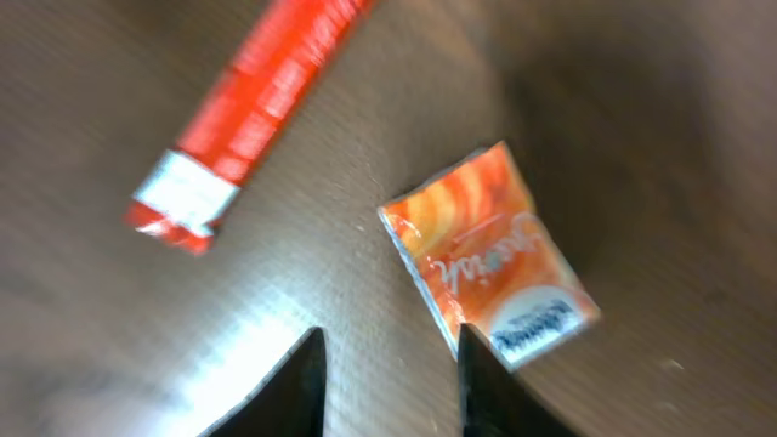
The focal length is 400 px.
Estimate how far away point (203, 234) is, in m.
0.156
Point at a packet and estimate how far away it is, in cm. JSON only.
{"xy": [494, 278], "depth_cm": 12.9}
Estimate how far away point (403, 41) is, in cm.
16.6
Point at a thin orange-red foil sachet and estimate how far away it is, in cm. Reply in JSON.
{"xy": [182, 199], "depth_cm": 15.4}
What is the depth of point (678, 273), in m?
0.166
